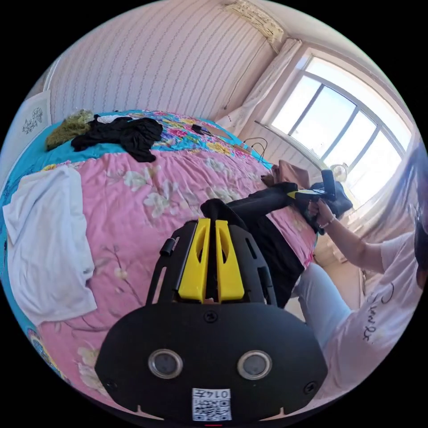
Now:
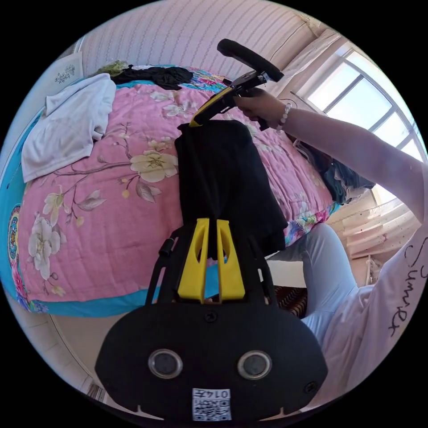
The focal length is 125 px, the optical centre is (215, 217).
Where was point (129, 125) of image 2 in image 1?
[118, 251]
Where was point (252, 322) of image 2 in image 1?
on the gripper
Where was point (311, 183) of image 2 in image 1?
[296, 234]
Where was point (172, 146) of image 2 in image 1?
hidden
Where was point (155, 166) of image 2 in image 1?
hidden
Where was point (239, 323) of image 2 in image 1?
on the gripper
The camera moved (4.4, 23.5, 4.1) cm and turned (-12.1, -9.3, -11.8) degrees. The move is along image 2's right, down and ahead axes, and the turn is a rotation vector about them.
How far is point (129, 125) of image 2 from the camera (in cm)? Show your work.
Match in image 1: (118, 251)
Lens distortion: too large to triangulate
Estimated depth ≈ 23.9 cm
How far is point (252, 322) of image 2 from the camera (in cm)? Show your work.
Match in image 1: it moves with the camera, so can't triangulate
Estimated depth ≈ 4.2 cm
